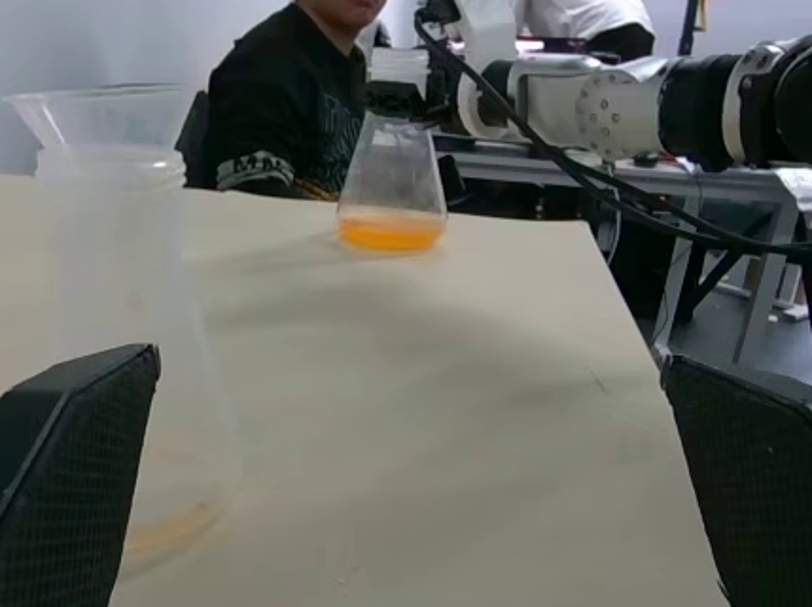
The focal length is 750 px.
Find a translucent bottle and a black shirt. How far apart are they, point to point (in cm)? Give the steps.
Translucent bottle: at (390, 201), depth ~ 55.6 cm
Black shirt: at (284, 93), depth ~ 100.2 cm
Difference across the image ~ 25.3 cm
Depth difference = 100.2 - 55.6 = 44.6 cm
Distance = sqrt(difference across the image**2 + depth difference**2) = sqrt(25.3**2 + 44.6**2) = 51.3 cm
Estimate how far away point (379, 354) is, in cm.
41.4
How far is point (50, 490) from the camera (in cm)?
6.8
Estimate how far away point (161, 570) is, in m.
0.240
